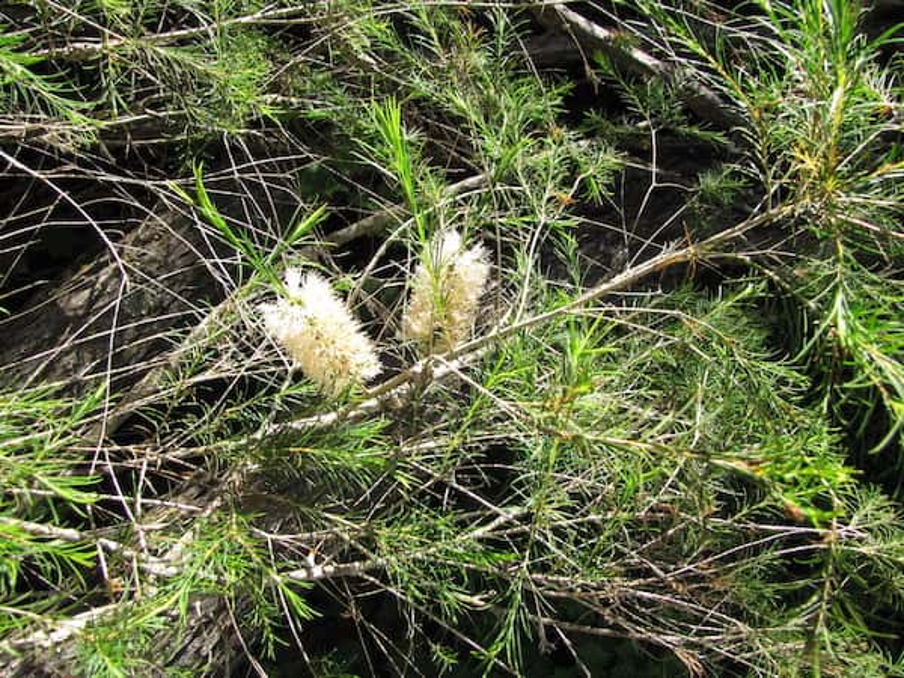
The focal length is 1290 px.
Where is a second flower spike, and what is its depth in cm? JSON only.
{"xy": [445, 293], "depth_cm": 47.7}
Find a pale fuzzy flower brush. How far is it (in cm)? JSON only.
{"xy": [321, 333], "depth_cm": 48.7}
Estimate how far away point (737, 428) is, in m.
0.506
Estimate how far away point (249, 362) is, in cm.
57.0
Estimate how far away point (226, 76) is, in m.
0.574
